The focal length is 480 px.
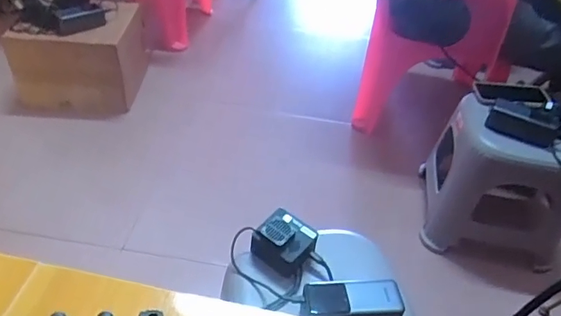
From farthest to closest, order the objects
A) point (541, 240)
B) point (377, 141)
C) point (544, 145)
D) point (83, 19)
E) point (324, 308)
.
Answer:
point (377, 141) → point (83, 19) → point (541, 240) → point (544, 145) → point (324, 308)

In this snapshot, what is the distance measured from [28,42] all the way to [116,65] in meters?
0.230

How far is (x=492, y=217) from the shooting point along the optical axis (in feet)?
3.492

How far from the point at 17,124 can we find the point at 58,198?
288 millimetres

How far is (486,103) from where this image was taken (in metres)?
1.084

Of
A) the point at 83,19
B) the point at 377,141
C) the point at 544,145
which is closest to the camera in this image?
the point at 544,145

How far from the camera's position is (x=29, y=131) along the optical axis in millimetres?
1403

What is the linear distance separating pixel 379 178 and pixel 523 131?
38.4 centimetres

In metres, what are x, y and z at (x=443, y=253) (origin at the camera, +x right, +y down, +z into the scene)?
(0.381, 0.223, 1.126)

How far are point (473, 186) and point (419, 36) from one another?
37.4 centimetres

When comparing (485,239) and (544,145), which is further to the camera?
(485,239)

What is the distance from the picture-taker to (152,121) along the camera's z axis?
61.34 inches

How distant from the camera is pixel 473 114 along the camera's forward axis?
108.7 cm

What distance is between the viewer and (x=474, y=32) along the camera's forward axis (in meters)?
1.199

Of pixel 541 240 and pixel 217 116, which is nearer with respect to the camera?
pixel 541 240

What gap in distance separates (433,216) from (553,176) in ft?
0.853

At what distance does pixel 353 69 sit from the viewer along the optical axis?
2.299 metres

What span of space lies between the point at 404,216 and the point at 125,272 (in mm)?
732

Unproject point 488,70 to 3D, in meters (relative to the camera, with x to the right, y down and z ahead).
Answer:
(0.537, -0.225, 1.240)

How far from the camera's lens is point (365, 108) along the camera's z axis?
4.673 feet

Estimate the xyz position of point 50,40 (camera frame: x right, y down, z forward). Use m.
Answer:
(-0.612, -0.312, 1.295)

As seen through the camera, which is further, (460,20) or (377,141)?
(377,141)

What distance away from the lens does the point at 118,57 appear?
1.347 metres
